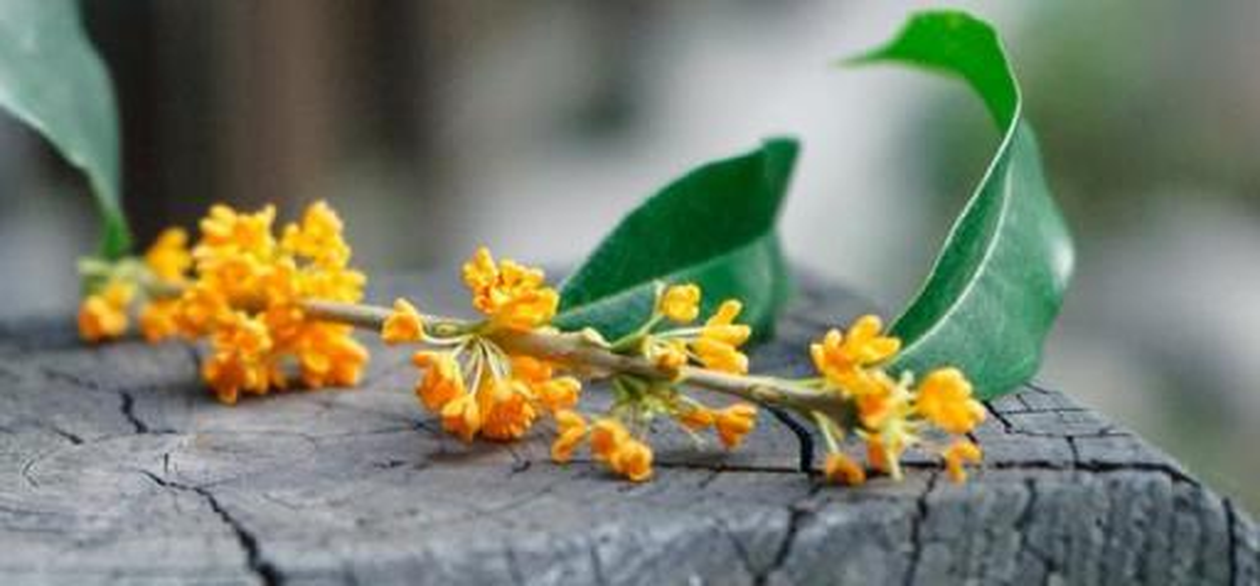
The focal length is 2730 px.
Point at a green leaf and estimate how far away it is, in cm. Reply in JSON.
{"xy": [990, 232], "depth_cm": 34.2}
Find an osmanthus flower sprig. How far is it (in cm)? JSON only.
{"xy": [515, 353], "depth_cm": 34.1}
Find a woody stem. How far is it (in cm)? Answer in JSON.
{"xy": [599, 360], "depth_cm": 33.2}
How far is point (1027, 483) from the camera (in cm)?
31.5
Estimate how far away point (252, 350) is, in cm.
36.7
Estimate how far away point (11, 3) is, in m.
0.403
